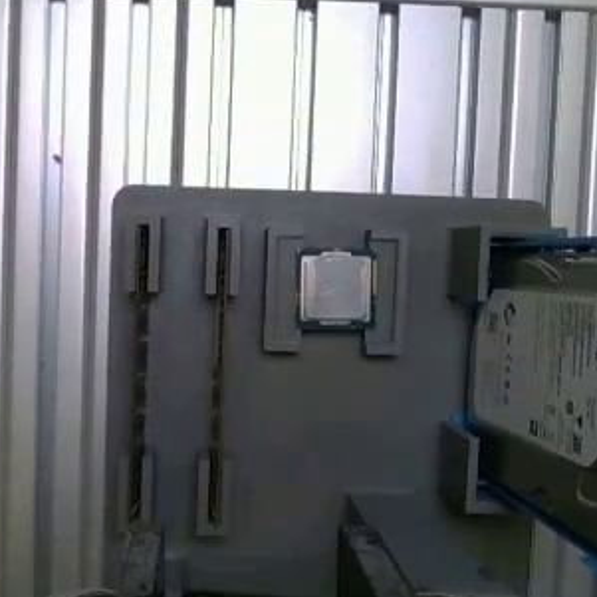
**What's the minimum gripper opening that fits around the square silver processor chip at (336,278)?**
Probably around 34 mm.

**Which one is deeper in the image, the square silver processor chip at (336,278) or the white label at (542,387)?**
The square silver processor chip lies farther out.

